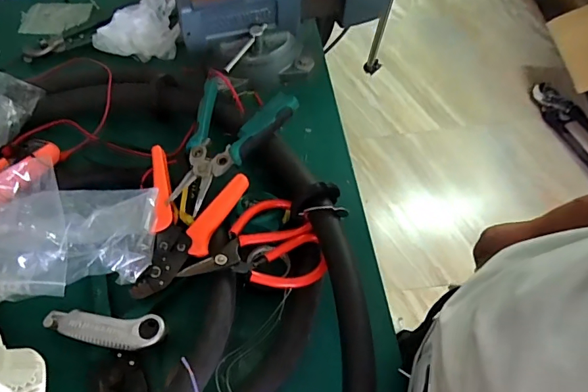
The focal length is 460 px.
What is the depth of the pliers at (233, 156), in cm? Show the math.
Opposite edges: (297, 101), (191, 215)
Real size across the line of sight ≈ 19.0 cm
Apparent size = √((297 − 191)² + (215 − 101)²) = 156 px
Depth = focal length × real size ÷ apparent size = 460 × 19.0 ÷ 156 = 56.0 cm
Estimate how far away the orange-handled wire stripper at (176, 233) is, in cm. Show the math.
Opposite edges: (159, 145), (136, 299)
Real size across the line of sight ≈ 18.5 cm
Apparent size = √((159 − 136)² + (299 − 145)²) = 156 px
Depth = focal length × real size ÷ apparent size = 460 × 18.5 ÷ 156 = 54.6 cm
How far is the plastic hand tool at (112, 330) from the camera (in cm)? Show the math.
Opposite edges: (43, 325), (165, 332)
Real size across the line of sight ≈ 13.7 cm
Apparent size = √((165 − 43)² + (332 − 325)²) = 122 px
Depth = focal length × real size ÷ apparent size = 460 × 13.7 ÷ 122 = 51.7 cm
